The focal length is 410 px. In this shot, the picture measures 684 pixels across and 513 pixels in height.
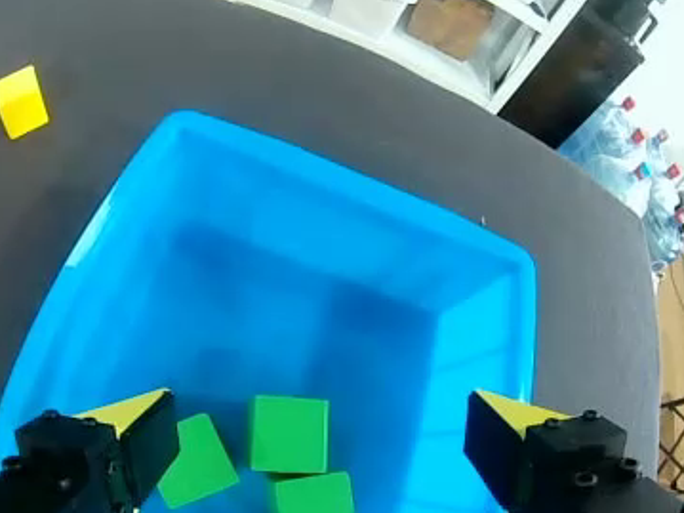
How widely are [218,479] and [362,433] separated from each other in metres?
0.077

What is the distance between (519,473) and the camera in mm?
75

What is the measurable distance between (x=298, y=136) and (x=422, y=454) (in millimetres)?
201

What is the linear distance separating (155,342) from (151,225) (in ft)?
0.176

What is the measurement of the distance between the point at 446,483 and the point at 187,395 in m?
0.120

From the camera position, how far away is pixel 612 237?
1.060 feet

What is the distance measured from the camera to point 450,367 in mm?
186

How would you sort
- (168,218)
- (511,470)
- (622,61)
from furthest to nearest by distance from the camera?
(622,61)
(168,218)
(511,470)

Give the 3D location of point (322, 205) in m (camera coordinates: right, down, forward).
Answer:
(-0.008, -0.022, 0.168)

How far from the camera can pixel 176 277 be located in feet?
0.608

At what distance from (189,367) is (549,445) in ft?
0.502

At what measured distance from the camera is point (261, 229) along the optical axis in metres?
0.189

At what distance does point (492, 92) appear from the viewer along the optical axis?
136.6cm

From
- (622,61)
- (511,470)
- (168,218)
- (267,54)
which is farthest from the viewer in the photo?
(622,61)

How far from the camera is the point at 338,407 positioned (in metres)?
0.184

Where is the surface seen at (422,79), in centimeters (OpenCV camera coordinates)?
(7.0, -15.5, 32.4)

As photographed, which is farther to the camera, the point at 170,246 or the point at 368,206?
the point at 170,246

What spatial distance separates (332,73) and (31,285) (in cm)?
25.5

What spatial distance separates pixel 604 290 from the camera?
0.945ft

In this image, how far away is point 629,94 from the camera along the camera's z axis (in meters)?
1.411

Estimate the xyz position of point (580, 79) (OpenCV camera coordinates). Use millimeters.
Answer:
(862, -642, 1172)

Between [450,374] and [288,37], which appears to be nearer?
[450,374]

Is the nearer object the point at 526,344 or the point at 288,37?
the point at 526,344
